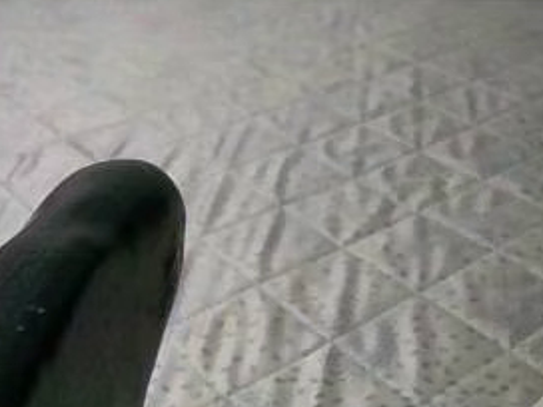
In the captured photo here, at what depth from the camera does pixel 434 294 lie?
2.207ft

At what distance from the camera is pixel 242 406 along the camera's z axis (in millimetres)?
588

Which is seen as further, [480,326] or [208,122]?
[208,122]

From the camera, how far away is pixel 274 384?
603mm

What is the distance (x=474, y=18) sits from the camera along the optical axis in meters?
1.192

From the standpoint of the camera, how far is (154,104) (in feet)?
3.316

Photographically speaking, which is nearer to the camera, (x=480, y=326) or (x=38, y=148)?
(x=480, y=326)

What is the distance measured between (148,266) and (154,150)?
0.828 metres

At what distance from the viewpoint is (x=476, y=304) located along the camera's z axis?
65.9 cm

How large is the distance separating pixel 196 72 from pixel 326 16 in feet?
0.858

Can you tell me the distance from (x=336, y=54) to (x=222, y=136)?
0.268 m

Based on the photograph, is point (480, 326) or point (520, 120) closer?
point (480, 326)

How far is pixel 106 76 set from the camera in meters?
1.092

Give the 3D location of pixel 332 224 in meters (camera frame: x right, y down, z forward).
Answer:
(0.058, 0.020, 0.768)

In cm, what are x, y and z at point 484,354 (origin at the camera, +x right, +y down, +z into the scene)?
(16.3, 11.6, 60.9)

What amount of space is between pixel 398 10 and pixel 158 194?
120.5 cm

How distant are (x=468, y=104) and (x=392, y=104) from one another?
9.2 centimetres

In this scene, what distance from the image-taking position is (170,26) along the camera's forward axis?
4.065 ft

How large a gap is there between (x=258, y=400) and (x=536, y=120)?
1.669 feet

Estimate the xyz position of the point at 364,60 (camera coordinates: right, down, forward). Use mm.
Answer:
(126, -193, 1088)

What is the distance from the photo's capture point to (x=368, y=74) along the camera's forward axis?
104.9 centimetres
